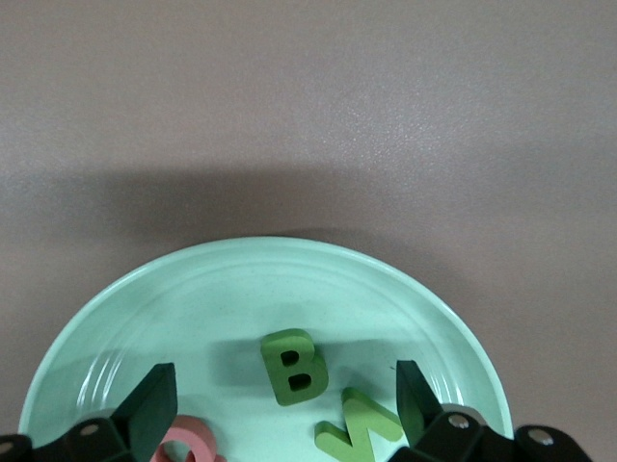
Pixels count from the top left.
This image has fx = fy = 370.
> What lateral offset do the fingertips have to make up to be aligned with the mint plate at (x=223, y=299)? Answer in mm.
left by 26 millimetres
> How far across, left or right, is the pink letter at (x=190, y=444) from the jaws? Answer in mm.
left by 42 millimetres
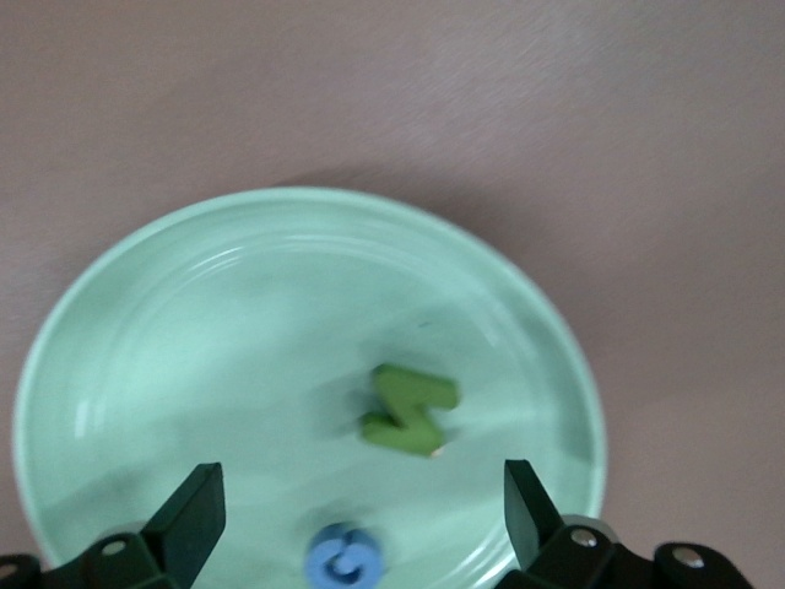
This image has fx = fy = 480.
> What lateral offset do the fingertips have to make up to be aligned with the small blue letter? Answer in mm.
left by 9 millimetres
